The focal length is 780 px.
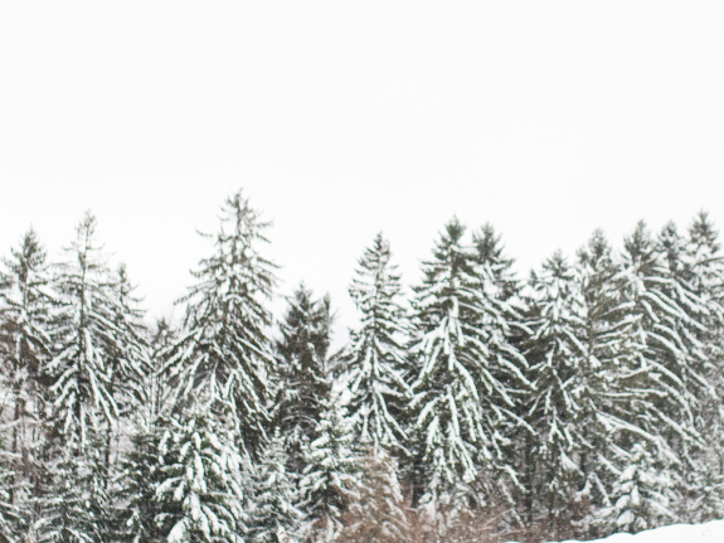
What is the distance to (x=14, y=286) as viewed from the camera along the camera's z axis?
30196mm

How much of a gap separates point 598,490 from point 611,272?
8144 mm

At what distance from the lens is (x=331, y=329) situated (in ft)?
107

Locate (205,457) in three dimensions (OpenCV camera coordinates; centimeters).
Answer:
(-404, 505, 2286)

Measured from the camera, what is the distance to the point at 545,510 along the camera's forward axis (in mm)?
28112

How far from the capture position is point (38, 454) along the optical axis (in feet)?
96.4

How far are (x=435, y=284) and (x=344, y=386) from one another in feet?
16.2

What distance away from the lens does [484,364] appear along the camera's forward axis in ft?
90.9

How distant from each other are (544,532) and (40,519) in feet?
50.6

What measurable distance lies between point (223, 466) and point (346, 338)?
8.76 meters

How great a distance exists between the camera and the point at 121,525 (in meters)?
26.1

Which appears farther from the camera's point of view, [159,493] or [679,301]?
[679,301]

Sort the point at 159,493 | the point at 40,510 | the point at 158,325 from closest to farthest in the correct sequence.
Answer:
the point at 159,493 → the point at 40,510 → the point at 158,325

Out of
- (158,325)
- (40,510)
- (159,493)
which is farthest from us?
(158,325)

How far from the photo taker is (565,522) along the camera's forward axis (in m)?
27.0

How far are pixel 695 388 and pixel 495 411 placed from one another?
8.78m

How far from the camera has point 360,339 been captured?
94.4 ft

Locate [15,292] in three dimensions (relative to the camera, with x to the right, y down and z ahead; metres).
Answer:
(-11.71, 0.66, 30.06)

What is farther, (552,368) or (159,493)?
(552,368)

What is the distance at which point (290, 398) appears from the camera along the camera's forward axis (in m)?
31.0

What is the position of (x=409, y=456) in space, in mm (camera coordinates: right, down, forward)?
(1821, 6380, 27616)

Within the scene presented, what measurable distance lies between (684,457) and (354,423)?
13.0 m

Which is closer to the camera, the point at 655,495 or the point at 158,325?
the point at 655,495
